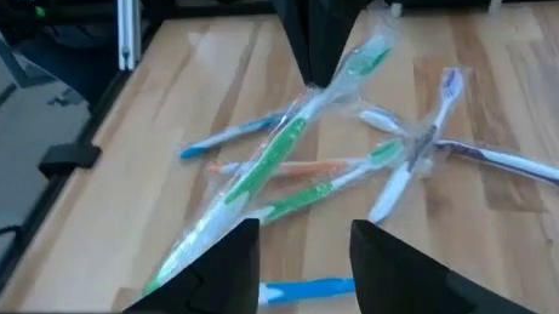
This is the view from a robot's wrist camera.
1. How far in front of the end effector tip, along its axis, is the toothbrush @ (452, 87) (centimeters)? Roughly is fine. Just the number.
28
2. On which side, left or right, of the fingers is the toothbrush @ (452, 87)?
right
